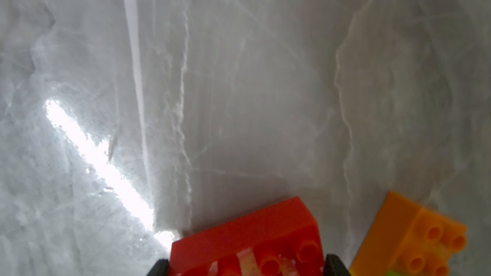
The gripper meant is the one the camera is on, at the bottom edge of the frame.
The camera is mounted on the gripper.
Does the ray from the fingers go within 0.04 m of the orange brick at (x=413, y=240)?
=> no
